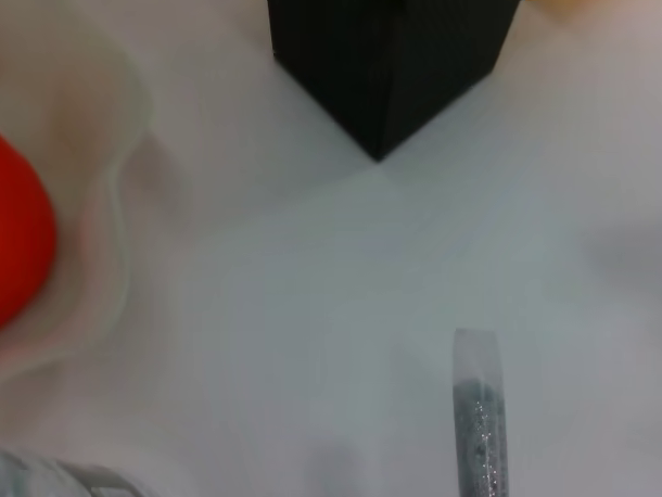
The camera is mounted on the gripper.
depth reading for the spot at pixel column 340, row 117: 10.9 in
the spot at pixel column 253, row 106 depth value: 11.2 in
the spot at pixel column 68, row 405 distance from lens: 9.4 in
